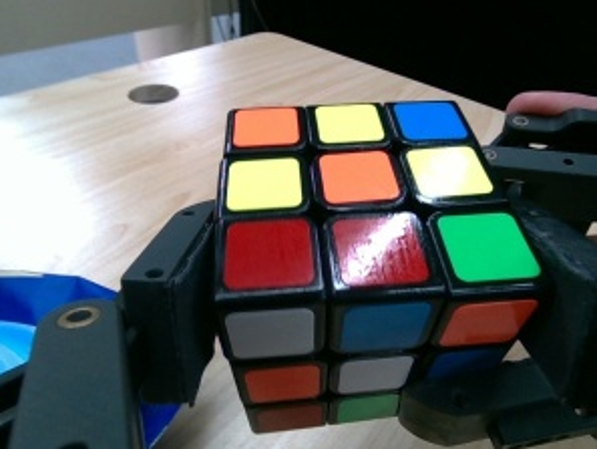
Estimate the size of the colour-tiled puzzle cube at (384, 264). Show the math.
Actual size ~ 4.9 cm
Edges: (218, 271), (536, 258)
Apparent size = sqrt((536 - 218)**2 + (271 - 258)**2) = 318 px
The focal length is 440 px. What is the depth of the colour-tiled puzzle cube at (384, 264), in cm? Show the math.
Distance = focal length * actual size / apparent size = 440 * 4.9 / 318 = 6.8 cm
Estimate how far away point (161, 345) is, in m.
0.069
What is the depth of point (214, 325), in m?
0.081
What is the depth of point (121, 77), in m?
0.464
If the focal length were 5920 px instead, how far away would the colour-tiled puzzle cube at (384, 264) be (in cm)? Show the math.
Distance = focal length * actual size / apparent size = 5920 * 4.9 / 318 = 91.2 cm
